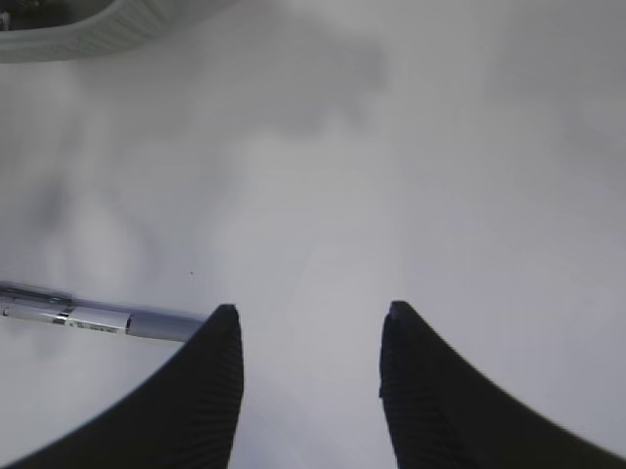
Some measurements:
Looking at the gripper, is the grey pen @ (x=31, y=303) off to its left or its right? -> left
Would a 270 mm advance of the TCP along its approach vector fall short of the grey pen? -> no
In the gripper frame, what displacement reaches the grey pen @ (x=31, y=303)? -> left: 152 mm; down: 82 mm; forward: 128 mm
